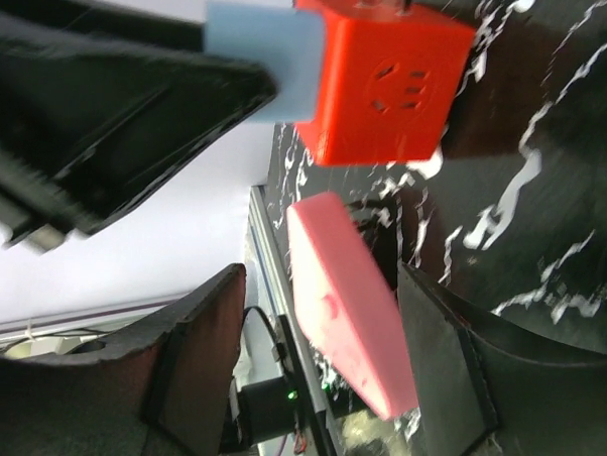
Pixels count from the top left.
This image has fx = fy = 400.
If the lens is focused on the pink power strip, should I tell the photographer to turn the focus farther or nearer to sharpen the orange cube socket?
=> nearer
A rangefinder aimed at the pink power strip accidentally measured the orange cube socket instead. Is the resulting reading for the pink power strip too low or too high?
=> too low
